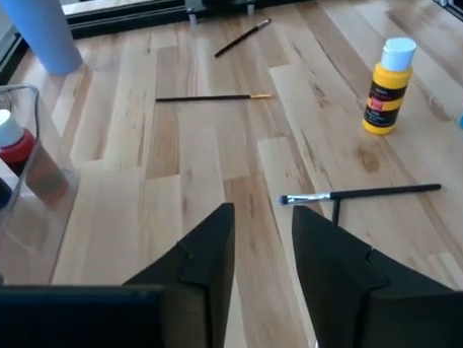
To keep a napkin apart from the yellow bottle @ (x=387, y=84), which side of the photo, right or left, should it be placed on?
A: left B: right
A
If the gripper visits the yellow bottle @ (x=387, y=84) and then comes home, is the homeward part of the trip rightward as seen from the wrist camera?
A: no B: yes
A
